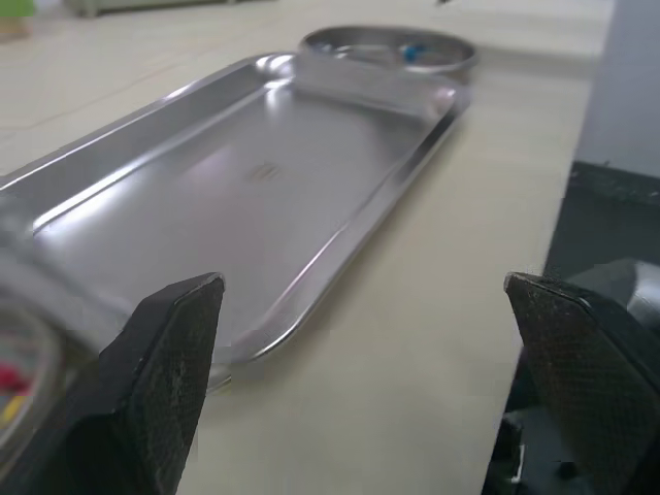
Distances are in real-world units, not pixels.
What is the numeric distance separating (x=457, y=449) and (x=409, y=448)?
0.02 m

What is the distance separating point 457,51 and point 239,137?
24.8cm

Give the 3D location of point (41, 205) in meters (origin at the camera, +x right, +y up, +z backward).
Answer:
(-0.174, 0.025, -0.240)

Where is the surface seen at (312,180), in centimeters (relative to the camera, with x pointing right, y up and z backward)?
(-1.2, 4.3, -26.2)

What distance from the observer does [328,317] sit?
0.18 metres

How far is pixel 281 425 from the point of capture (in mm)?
145

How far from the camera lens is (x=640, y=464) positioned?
6.0cm

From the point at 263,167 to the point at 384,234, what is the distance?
10.5 cm

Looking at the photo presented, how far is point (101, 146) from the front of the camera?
0.883 ft

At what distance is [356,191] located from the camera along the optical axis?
255 mm

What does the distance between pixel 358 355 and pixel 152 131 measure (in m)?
0.23

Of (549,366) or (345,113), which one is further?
(345,113)

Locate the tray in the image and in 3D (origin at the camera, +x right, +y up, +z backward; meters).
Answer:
(258, 176), at (-0.048, 0.047, -0.268)

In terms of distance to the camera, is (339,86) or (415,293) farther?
(339,86)

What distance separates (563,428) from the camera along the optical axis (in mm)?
77

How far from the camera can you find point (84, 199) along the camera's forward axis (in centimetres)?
25.5

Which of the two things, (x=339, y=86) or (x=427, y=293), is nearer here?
(x=427, y=293)

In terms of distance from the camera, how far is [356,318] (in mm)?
180
